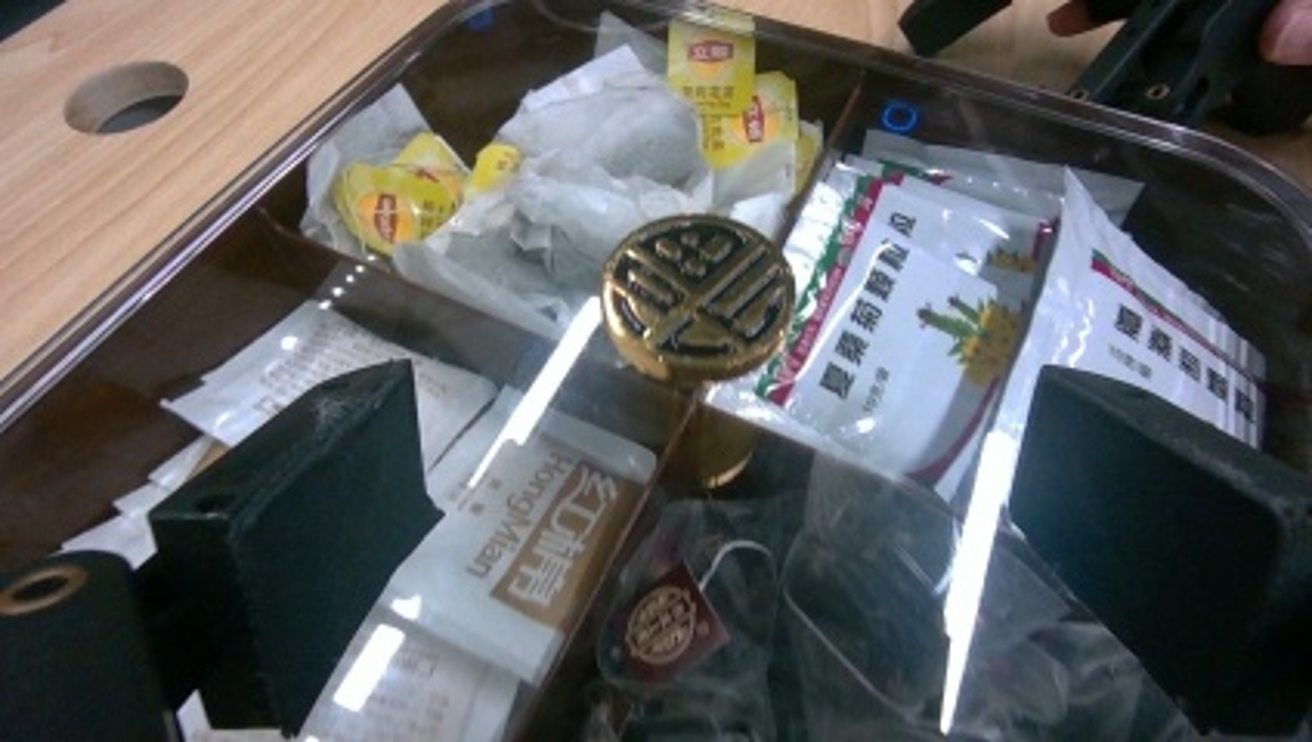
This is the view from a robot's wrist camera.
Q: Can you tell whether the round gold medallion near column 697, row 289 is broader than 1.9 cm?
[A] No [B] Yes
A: B
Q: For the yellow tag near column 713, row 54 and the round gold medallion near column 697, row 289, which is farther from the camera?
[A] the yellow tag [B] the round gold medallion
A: A
